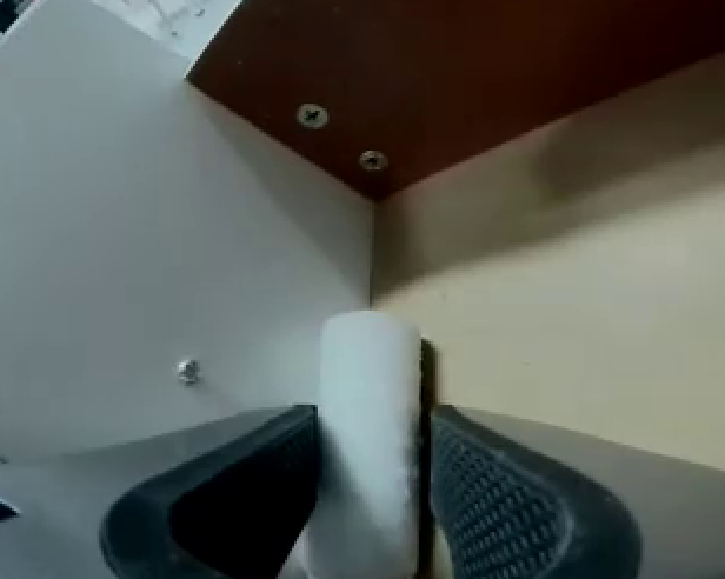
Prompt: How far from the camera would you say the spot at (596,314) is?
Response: I'd say 82 millimetres.

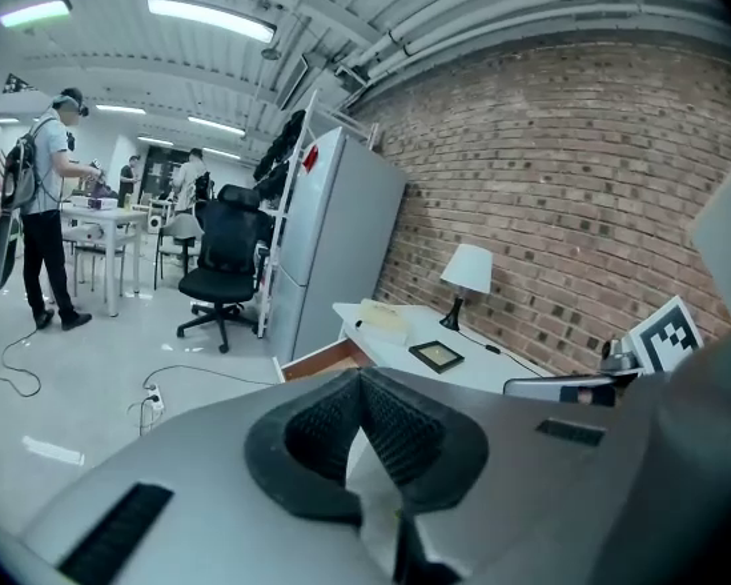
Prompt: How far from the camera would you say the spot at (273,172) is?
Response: I'd say 1208 millimetres.

